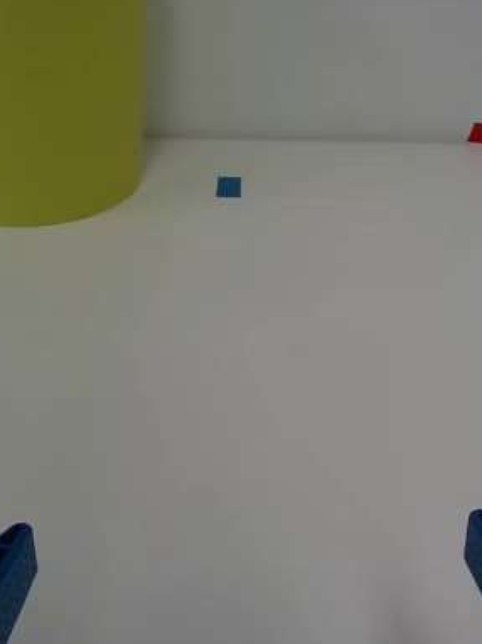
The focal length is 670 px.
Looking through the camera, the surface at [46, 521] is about 267 millimetres away.
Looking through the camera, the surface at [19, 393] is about 331 millimetres away.
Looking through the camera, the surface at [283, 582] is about 243 millimetres away.
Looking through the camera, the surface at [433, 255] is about 446 millimetres away.
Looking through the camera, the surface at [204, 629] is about 227 millimetres away.
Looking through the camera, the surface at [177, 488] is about 282 millimetres away.
